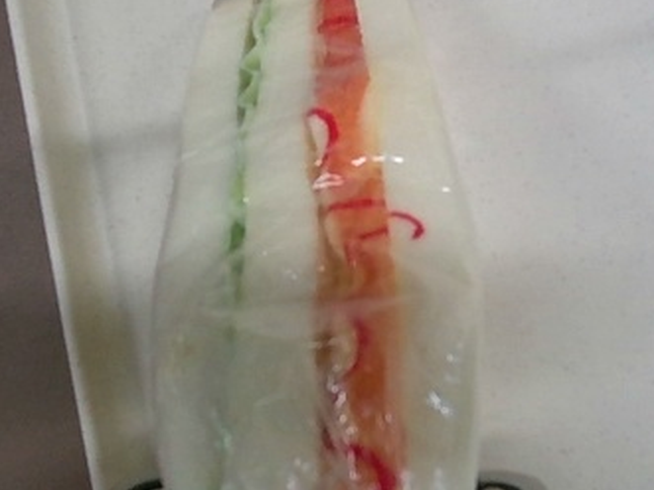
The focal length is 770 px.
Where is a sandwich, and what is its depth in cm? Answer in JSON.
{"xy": [315, 295], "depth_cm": 11.2}
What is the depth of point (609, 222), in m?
0.191
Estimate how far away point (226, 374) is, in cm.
10.9
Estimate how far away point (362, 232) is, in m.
0.117
